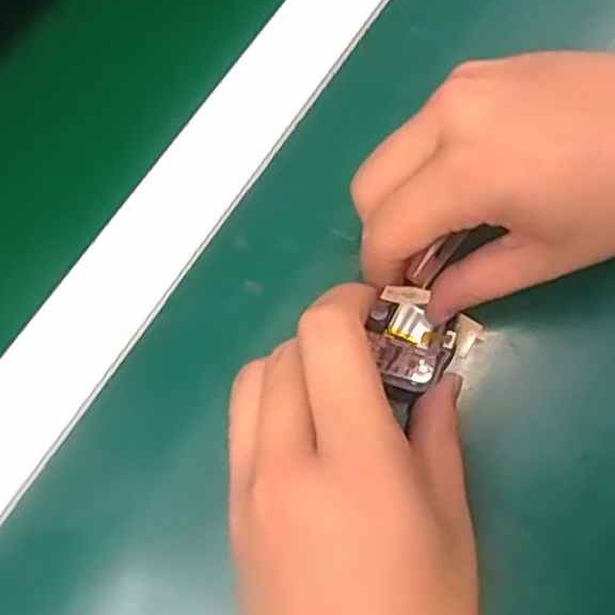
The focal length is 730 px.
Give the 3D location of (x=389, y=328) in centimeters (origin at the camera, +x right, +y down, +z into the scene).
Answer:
(3.4, 0.7, 28.9)

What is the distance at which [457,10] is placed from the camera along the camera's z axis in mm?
331

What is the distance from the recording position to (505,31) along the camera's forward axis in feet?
1.075

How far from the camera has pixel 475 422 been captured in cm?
28.4

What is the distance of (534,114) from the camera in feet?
0.700

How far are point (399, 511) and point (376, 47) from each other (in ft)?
0.703

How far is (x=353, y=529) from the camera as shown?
210 mm

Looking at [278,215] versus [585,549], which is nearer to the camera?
[585,549]

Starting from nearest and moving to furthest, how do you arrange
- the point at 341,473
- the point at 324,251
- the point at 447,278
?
1. the point at 341,473
2. the point at 447,278
3. the point at 324,251

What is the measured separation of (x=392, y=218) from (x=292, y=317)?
0.087 m

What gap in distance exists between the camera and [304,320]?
22.4 cm

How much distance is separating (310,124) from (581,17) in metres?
0.143

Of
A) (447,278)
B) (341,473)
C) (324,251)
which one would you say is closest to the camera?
(341,473)

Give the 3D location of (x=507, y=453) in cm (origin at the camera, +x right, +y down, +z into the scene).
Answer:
(7.9, 5.6, 28.2)

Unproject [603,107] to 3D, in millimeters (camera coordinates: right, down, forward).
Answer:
(94, -63, 214)

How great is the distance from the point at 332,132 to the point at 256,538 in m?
0.177

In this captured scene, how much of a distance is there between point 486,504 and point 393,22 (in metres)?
0.218

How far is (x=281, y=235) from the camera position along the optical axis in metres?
0.314

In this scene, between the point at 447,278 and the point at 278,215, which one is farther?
the point at 278,215

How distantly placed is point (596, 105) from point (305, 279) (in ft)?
0.458

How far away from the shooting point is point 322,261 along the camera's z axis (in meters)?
0.309

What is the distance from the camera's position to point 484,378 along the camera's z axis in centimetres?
28.7

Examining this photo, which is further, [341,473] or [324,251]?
[324,251]
